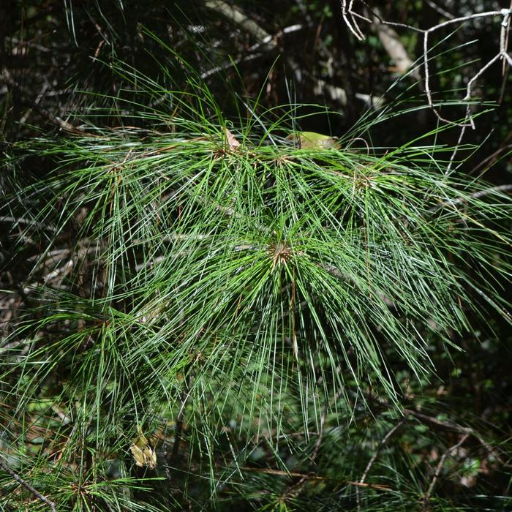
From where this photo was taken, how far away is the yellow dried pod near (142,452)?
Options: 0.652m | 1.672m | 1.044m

1.044m

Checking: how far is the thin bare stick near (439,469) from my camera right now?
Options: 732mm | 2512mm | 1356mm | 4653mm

1356mm

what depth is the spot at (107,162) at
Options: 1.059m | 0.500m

1.059m

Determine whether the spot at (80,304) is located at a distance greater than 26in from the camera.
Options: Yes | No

Yes

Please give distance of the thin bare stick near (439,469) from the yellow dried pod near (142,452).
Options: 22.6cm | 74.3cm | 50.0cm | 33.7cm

50.0cm

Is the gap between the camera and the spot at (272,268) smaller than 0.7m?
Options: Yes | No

No

